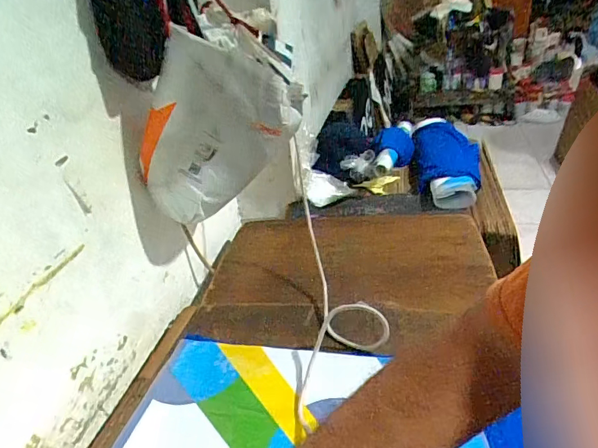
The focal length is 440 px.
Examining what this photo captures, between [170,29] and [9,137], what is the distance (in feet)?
0.903

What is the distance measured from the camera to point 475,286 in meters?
0.832

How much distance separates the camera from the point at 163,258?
0.930 meters

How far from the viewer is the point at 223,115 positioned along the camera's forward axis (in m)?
0.690

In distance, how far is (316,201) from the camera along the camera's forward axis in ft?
3.758

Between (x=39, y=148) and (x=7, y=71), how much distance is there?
97 millimetres

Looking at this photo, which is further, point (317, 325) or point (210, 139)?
point (317, 325)

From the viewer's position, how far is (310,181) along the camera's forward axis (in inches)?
45.13

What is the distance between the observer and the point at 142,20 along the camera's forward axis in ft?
2.171

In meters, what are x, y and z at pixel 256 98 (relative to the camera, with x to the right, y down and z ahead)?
(-0.065, -0.193, 0.681)

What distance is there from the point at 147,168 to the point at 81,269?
215mm

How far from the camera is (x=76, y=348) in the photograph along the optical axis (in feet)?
2.168

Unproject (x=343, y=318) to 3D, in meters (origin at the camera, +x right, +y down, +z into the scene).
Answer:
(0.072, 0.153, 0.722)

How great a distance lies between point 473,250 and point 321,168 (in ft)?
1.497

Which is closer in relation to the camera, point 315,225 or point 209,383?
point 209,383

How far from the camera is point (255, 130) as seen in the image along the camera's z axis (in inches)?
28.02

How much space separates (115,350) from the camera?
0.743 m

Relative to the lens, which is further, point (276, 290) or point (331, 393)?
point (276, 290)

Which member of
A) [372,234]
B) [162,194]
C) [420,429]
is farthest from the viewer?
[372,234]

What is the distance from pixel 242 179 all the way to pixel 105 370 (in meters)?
0.386

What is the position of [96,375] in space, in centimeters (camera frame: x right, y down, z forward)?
(-31.9, 23.7, 69.8)

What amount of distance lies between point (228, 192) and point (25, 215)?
12.39 inches

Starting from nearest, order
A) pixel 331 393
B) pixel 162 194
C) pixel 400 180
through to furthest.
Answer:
pixel 331 393 < pixel 162 194 < pixel 400 180
